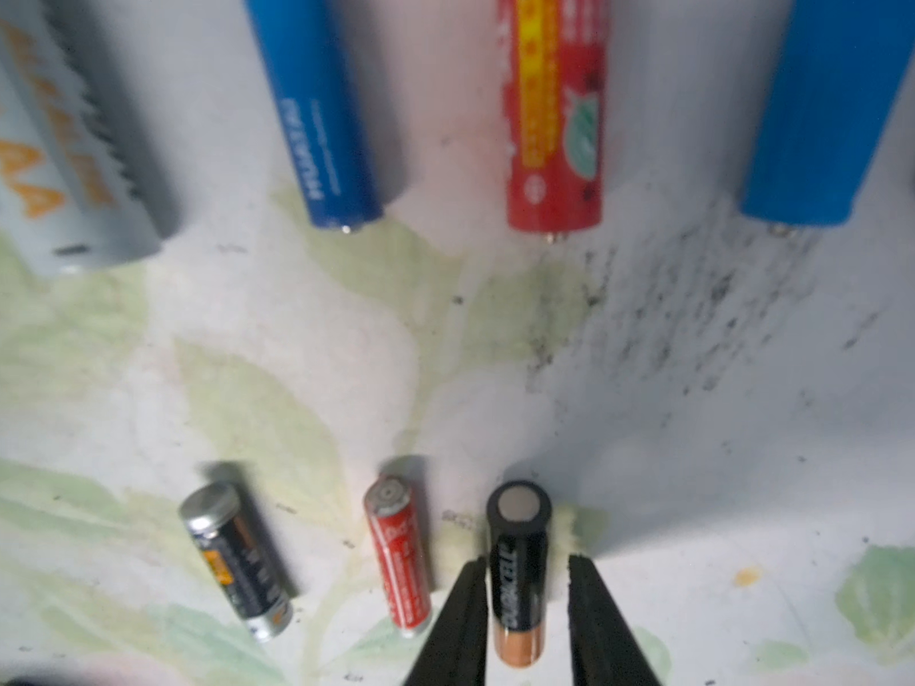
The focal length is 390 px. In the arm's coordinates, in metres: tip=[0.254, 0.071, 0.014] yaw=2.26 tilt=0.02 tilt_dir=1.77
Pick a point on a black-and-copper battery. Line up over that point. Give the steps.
Black-and-copper battery: at (516, 523)
Going straight down, the gripper lands at: (518, 573)
Error right in the picture ~ 0.000 m
Error up in the picture ~ 0.025 m
Picture right, in the arm's axes = (cos(yaw), sin(yaw)) = (cos(2.26), sin(2.26)) = (-0.636, 0.772)
Picture up, in the arm's axes = (-sin(yaw), cos(yaw)) = (-0.772, -0.636)
Move = error right * picture right + error up * picture up = 0.000 * (-0.636, 0.772) + 0.025 * (-0.772, -0.636) = (-0.019, -0.016) m
Goal = tip + move = (0.254, 0.071) + (-0.019, -0.016) = (0.235, 0.055) m
Length of the move = sqrt((-0.019)**2 + (-0.016)**2) = 0.025 m
Lined up already (within 0.02 m)? 0.025 >= 0.02, so no
